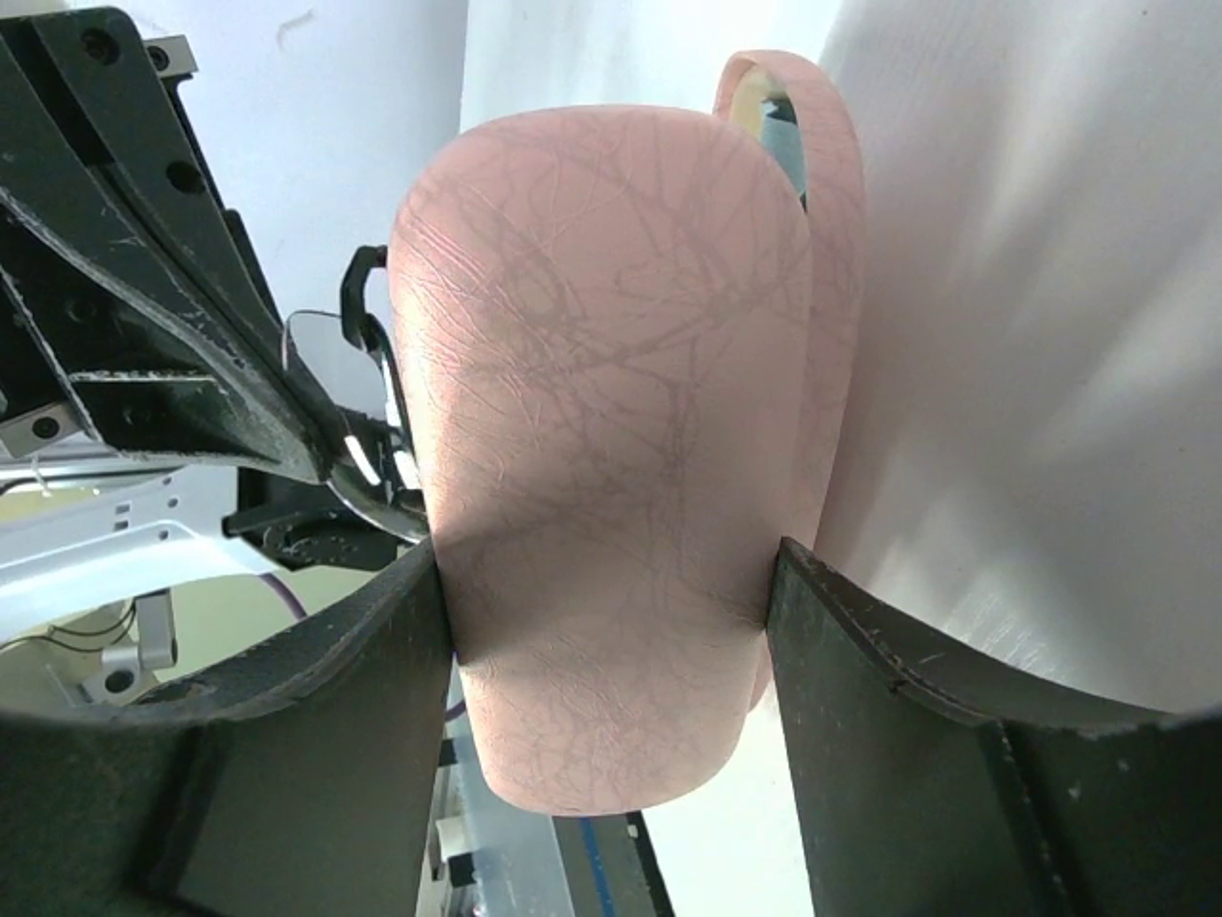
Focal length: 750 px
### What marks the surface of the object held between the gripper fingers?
It is covered in fine creases and darker, criss-crossing lines.

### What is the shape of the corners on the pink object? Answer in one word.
Rounded

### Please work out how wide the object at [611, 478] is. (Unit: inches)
Around 2.9 inches across.

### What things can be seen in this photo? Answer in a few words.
Pink object, dark gripper fingers, black machine parts, white surface, cables

